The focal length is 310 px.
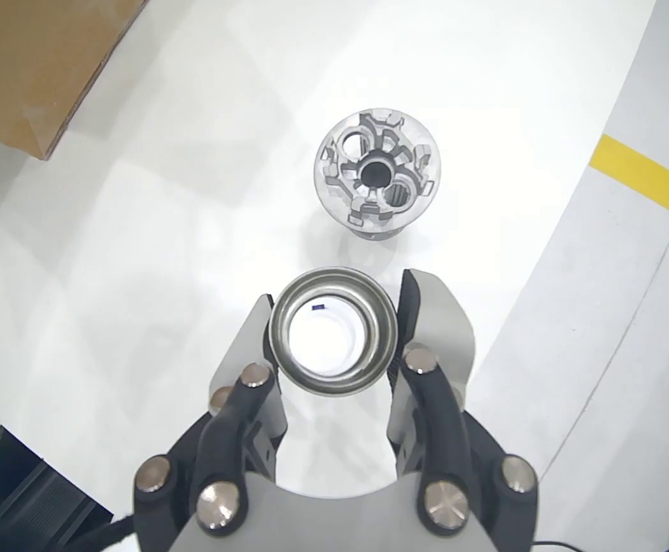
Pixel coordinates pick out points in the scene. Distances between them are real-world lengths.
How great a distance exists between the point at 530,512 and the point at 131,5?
354 millimetres

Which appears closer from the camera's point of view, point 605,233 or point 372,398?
point 372,398

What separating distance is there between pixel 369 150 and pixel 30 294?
28.2 centimetres

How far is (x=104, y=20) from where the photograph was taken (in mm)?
209

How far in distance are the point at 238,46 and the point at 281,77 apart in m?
0.042

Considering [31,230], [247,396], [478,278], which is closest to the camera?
[247,396]

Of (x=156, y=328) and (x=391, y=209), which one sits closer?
(x=391, y=209)

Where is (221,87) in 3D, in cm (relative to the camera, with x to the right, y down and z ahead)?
(-8.0, -13.1, 21.5)

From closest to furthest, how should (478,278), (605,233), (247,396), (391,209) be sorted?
1. (247,396)
2. (391,209)
3. (478,278)
4. (605,233)

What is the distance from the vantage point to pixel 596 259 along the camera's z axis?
707 millimetres

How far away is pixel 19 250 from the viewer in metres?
0.242

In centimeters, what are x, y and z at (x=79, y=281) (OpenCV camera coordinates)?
(-19.1, 0.5, 23.1)

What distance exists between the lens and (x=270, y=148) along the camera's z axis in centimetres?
20.7

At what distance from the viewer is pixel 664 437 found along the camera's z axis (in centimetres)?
65.4

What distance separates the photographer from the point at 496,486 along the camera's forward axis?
64 millimetres

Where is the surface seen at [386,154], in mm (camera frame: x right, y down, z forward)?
(22, -51, 131)

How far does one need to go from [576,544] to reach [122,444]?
3.371 feet

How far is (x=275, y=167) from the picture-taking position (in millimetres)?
207

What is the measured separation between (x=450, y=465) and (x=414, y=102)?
201 mm

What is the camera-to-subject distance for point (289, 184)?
0.671 ft

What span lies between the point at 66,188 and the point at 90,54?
0.101 meters

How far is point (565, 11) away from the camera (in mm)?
178

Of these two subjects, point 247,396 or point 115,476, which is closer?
point 247,396
